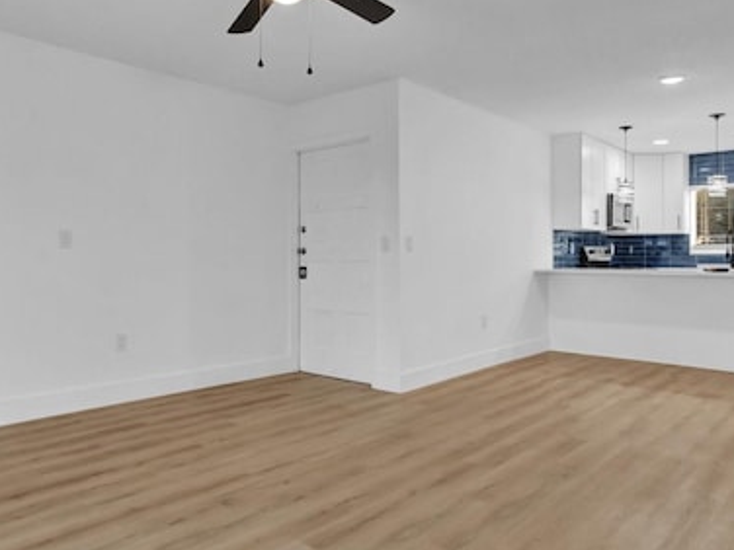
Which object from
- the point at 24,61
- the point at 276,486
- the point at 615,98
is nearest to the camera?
the point at 276,486

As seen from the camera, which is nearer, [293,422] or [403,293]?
[293,422]

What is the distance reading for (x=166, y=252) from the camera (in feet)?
15.2

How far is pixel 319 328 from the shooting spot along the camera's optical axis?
5574 mm

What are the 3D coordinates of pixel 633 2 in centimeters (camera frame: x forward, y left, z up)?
(349, -151, 156)

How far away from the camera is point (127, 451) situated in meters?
3.32

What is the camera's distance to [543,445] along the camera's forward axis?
3673 mm

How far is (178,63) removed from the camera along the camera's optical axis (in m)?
4.30

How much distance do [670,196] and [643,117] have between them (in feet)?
8.48

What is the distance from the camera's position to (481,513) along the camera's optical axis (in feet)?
8.89

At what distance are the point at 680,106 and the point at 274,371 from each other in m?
4.63

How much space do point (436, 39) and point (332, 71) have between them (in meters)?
0.94

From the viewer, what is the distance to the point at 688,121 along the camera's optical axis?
6.61 metres

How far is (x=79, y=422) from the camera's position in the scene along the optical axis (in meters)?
3.84

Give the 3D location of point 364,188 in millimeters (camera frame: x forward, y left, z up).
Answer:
(5242, 44, 778)

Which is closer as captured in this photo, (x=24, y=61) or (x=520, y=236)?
(x=24, y=61)

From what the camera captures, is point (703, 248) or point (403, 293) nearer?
point (403, 293)

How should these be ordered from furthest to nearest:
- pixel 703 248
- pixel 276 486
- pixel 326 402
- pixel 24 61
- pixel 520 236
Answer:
pixel 703 248
pixel 520 236
pixel 326 402
pixel 24 61
pixel 276 486

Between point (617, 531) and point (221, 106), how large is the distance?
4.20 metres

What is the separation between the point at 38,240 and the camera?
151 inches

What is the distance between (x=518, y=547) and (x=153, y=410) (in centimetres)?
276

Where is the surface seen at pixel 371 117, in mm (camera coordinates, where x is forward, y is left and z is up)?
(5021, -25, 1348)

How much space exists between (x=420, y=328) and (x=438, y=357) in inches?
15.8
